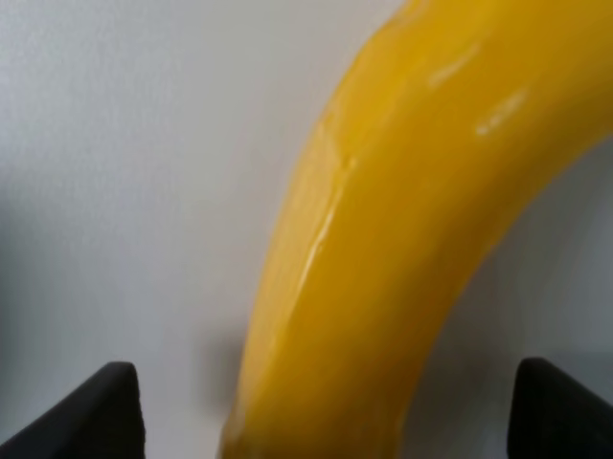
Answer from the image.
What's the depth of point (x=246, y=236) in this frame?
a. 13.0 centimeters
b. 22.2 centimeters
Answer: a.
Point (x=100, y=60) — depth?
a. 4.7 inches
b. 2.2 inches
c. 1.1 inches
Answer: a.
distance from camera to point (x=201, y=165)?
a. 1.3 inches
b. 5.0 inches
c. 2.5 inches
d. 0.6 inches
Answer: b.
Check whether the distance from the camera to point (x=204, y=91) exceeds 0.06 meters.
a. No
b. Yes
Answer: b.
